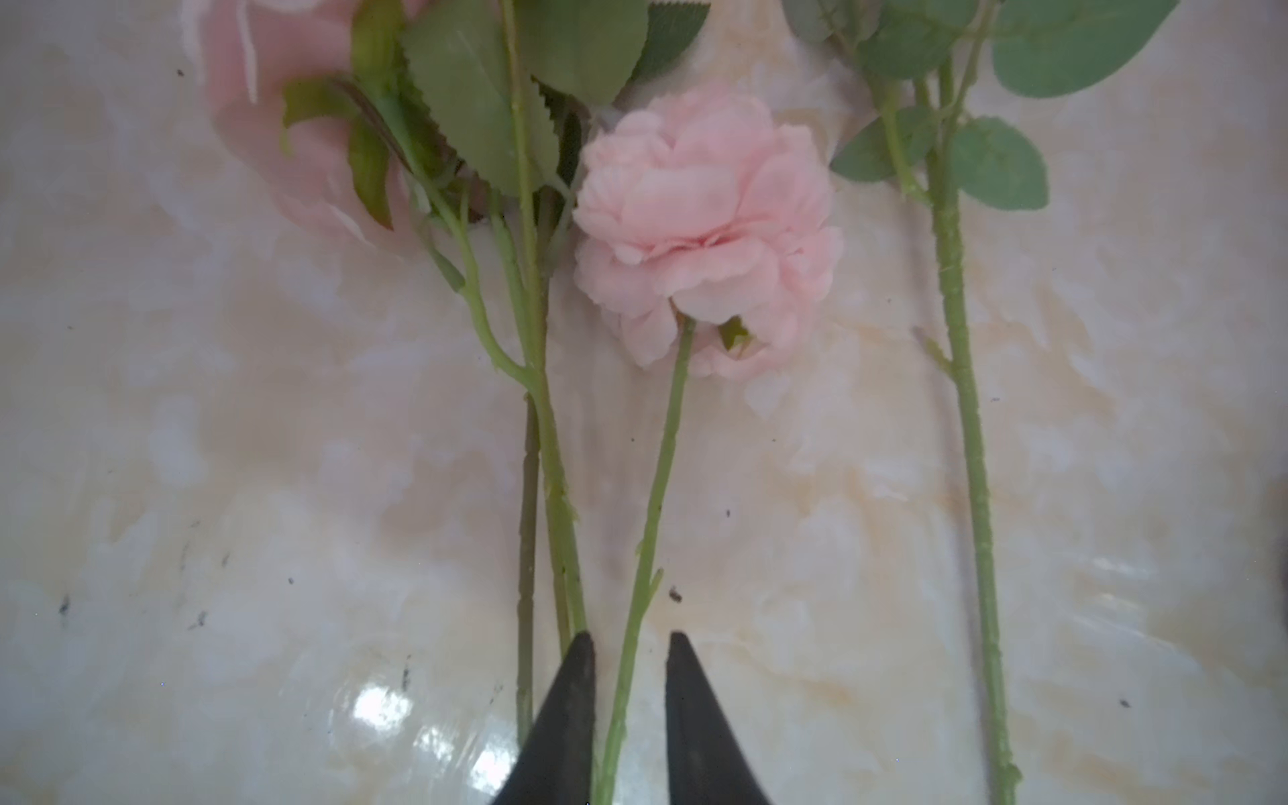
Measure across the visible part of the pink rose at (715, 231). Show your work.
Physical size: about 7.2 cm
Edges: (575, 211), (841, 249)
Size in pixels = sqrt((841 - 575)^2 + (249 - 211)^2) = 269 px
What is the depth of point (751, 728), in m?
0.139
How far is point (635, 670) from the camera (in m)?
0.137
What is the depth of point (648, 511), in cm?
14.2
